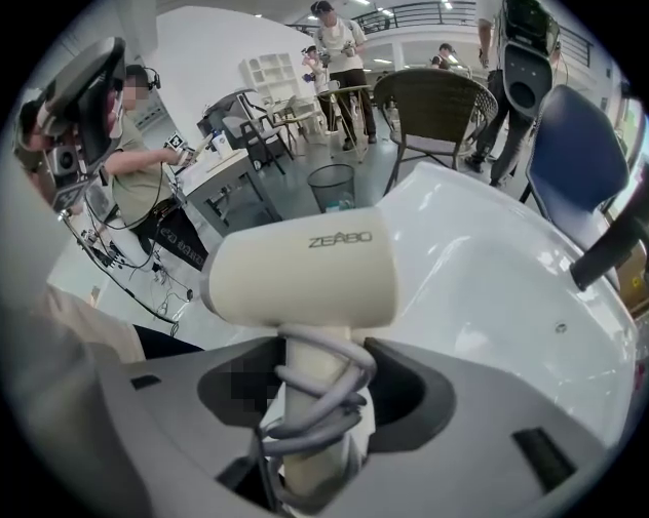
### which of the point at 318,346 and the point at 263,125 does the camera see from farther away
The point at 263,125.

### How far apart, point to point, are the cream hair dryer at 305,268 and the point at 261,351?
Just about 4.9 cm.

### how about the cream hair dryer at 305,268, is it farther than 11 cm from the camera
No

### So how far away from us is the point at 302,374 in this picture?
It's roughly 7.0 cm from the lens.

### the camera and the point at 341,363 less than 4 cm apart?
No

### What's the z-distance of the point at 389,284 from the camera?
6.6 cm, roughly.

### What is the distance between the camera and the point at 356,303?
That's 7.1 cm.

### camera to the point at 261,351 distance pls
The point at 261,351 sits about 7.0 cm away.

